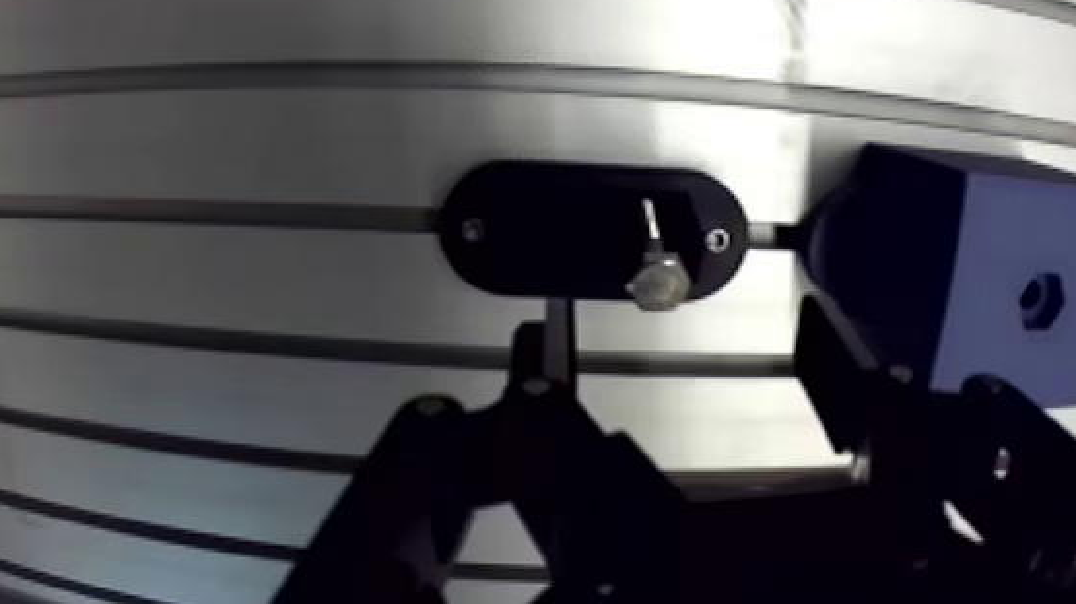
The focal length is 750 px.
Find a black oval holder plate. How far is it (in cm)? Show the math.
Pixel: (538, 220)
Edge pixels: (437, 226), (746, 238)
Span in the image = sqrt((746 - 437)^2 + (238 - 226)^2) = 309 px
True span: about 10.3 cm
Depth = focal length * true span / span in the image = 750 * 10.3 / 309 = 25.0 cm
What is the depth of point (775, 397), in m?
0.276
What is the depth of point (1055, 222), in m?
0.188
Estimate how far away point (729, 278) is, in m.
0.252
